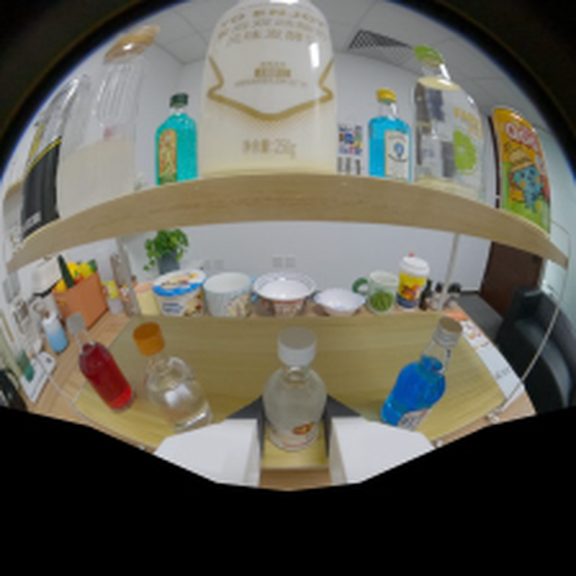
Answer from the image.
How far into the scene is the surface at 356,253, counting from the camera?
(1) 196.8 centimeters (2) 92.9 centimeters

(1)

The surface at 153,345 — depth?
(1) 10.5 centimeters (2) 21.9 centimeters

(1)

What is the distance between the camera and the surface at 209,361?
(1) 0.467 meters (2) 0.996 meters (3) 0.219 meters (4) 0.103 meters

(3)

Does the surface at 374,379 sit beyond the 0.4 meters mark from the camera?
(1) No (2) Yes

(1)

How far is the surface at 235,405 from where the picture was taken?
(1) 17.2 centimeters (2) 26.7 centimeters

(1)

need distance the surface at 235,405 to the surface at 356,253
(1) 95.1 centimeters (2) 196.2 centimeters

(2)

